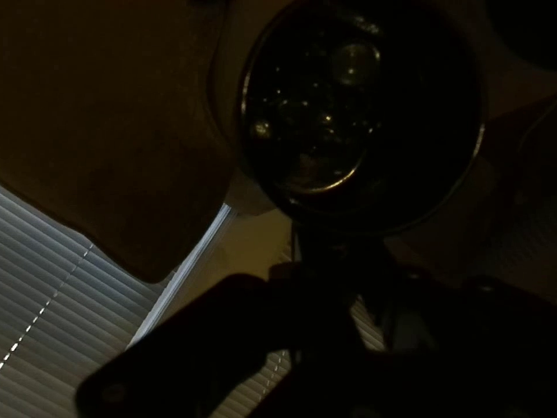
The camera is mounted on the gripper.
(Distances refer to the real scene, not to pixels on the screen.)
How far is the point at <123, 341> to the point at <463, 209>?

approx. 99.2 cm

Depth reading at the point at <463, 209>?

approx. 127.8 cm

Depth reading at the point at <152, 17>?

approx. 47.1 cm

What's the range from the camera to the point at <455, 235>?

approx. 126.6 cm

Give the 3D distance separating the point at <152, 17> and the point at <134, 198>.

approx. 23.0 cm

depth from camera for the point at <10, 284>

approx. 80.9 cm

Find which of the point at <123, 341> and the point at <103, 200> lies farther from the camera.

the point at <123, 341>

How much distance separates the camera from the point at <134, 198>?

approx. 57.0 cm

